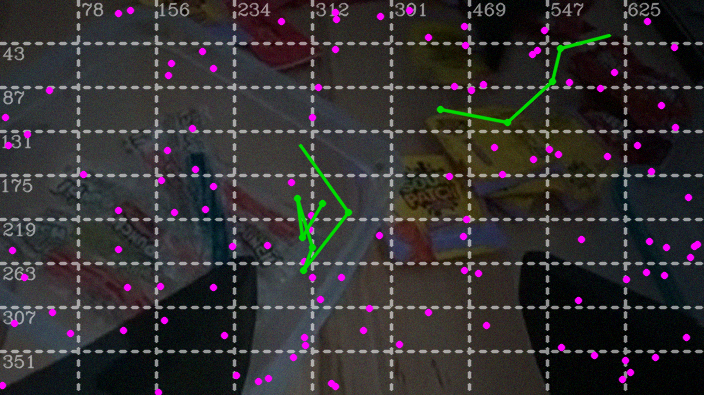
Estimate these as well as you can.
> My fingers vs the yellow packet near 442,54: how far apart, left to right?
right by 7.1 centimeters
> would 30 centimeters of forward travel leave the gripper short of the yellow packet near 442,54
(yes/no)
yes
